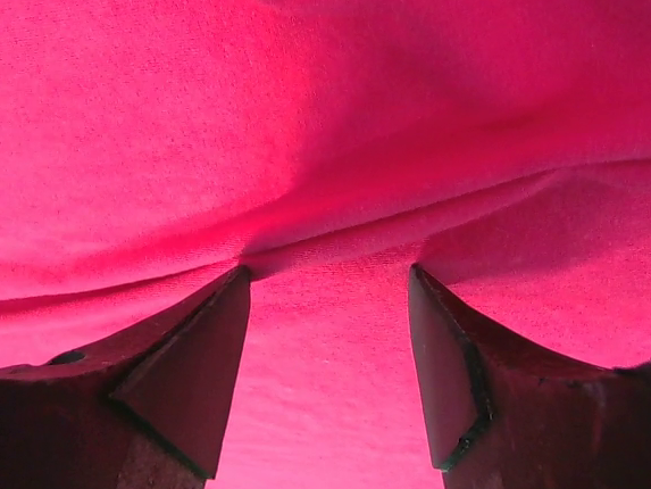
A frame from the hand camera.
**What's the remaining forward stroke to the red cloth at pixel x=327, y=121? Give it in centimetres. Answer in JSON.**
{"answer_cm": 1.5}

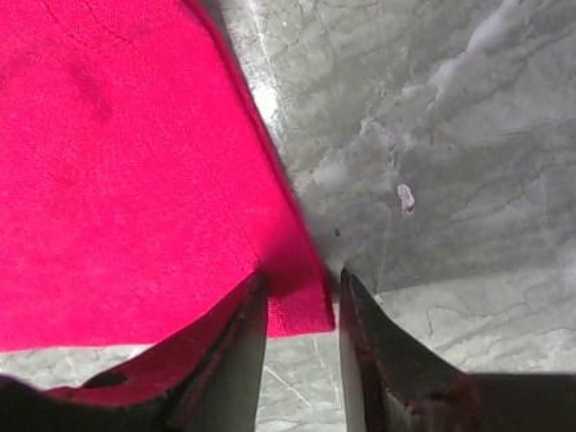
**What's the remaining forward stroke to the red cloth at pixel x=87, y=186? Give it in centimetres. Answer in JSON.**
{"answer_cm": 1.2}

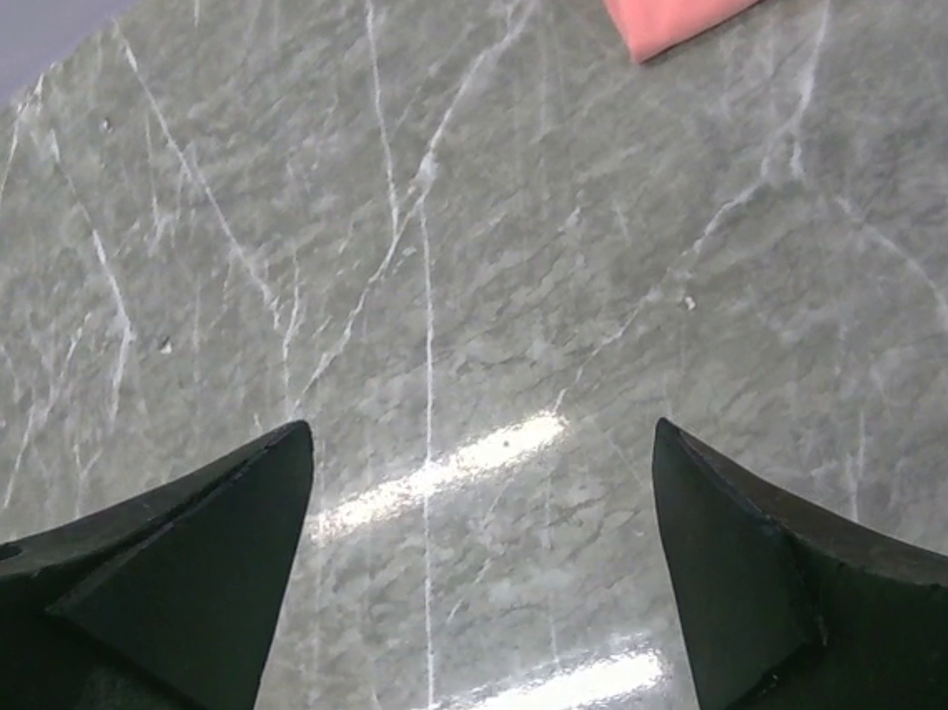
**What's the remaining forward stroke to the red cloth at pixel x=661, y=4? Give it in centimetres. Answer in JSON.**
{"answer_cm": 29.4}

